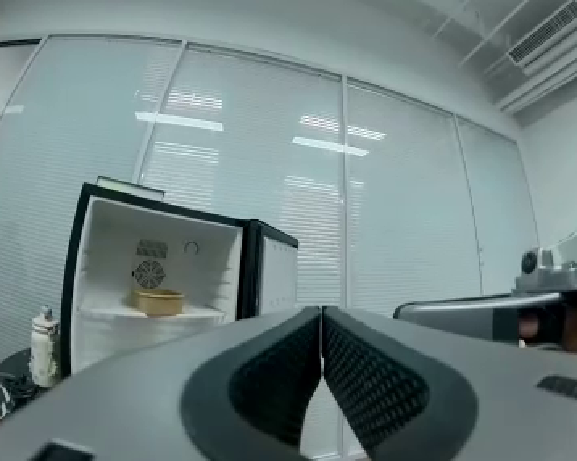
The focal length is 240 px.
Taking depth into account, the spot at pixel (498, 47) and the tan container at (161, 302) are 11.3 feet apart.
Taking depth into account, the spot at pixel (413, 141) and the spot at pixel (145, 191) are 5.4 feet apart.
Taking depth into account, the spot at pixel (342, 136) and the spot at pixel (252, 58) are 2.6 feet apart.
